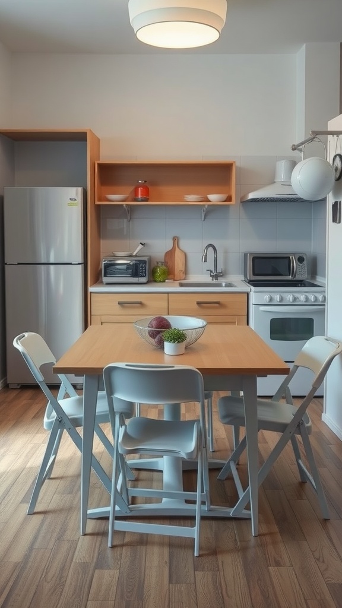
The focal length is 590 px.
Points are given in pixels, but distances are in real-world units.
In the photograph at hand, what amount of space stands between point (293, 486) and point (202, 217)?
9.13ft

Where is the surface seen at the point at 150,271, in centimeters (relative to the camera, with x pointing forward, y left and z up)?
(518, 18, 29)

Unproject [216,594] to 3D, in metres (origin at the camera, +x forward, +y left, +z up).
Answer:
(2.04, -0.16, -1.01)

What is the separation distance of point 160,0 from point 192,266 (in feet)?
8.79

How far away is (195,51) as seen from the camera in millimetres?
4961

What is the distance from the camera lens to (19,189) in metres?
4.61

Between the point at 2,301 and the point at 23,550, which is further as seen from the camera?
the point at 2,301

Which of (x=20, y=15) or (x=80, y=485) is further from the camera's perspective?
(x=20, y=15)

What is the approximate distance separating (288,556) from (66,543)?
0.89 meters

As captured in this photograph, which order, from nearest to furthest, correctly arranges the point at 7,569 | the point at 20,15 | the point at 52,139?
the point at 7,569, the point at 20,15, the point at 52,139

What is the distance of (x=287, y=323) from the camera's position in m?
4.55

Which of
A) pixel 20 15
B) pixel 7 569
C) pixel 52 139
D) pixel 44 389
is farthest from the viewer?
pixel 52 139

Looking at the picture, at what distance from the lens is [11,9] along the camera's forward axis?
13.3 feet

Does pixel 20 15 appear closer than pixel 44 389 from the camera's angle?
No

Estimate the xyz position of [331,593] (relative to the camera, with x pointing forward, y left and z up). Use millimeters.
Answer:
(2039, -556, -1005)

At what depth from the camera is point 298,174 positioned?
11.6ft

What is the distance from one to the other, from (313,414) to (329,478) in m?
1.17

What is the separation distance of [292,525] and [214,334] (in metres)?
1.02

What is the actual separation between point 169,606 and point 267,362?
3.22ft

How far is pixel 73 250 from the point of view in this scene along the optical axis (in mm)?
4672

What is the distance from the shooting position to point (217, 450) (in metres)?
3.44

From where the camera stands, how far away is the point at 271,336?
4543mm

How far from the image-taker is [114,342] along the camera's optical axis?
2.87 meters
